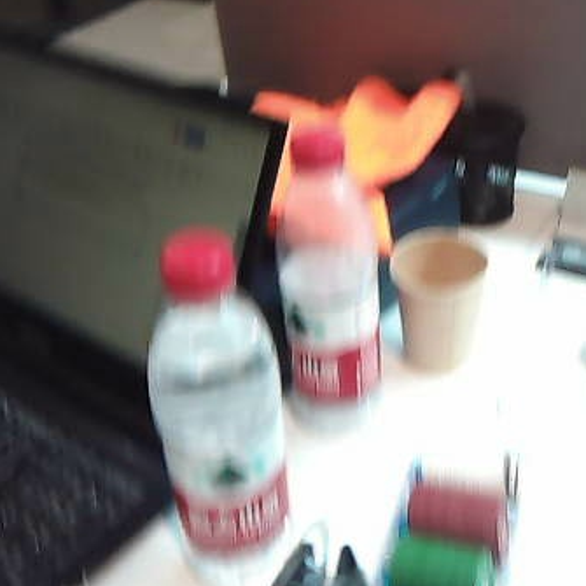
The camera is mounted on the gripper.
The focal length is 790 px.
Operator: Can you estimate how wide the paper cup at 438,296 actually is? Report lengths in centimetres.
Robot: Approximately 6.1 centimetres.
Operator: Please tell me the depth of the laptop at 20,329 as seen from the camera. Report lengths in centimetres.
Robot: 59.9 centimetres or so.
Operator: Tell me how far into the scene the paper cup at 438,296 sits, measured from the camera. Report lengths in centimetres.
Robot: Maybe 55.6 centimetres.
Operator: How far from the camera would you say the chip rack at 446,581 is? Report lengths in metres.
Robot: Depth: 0.425 metres.
